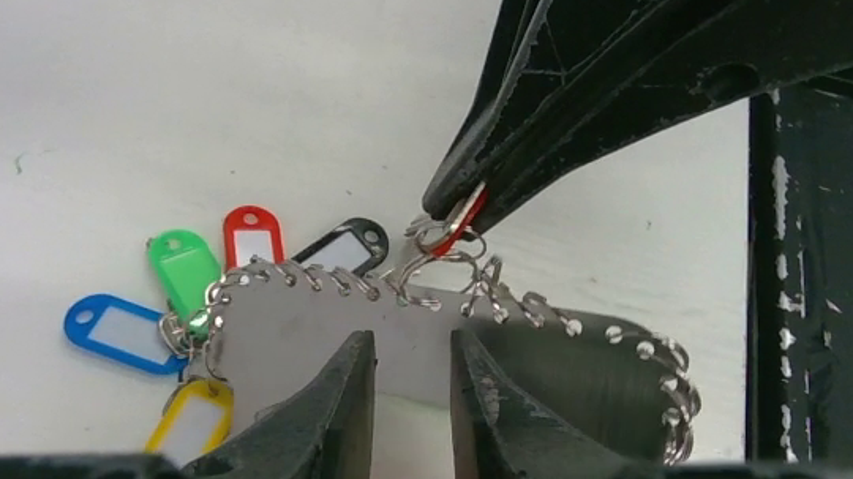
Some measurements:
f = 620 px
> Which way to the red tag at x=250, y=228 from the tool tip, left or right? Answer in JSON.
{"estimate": "left"}
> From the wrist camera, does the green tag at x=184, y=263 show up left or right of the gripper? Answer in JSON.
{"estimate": "left"}
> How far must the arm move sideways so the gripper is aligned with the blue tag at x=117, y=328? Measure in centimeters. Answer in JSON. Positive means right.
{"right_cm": -10.8}
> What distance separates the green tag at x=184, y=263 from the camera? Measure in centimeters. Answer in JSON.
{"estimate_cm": 23.3}
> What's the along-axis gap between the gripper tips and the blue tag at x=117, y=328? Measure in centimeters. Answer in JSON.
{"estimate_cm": 4.5}
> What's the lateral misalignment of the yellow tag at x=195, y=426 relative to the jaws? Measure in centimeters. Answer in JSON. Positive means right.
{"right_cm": -7.4}
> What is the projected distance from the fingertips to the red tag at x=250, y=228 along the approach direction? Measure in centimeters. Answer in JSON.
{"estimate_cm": 8.9}
